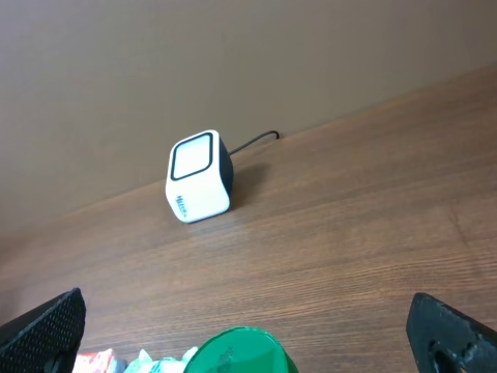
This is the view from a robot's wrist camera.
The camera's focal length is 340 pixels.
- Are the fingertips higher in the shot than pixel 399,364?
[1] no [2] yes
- 2
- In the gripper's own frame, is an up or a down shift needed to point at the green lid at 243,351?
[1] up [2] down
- 2
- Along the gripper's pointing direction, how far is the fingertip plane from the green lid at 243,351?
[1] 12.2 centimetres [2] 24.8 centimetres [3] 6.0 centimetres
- 3
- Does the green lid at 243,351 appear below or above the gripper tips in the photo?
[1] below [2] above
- 1
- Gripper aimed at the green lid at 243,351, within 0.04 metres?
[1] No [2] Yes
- 1
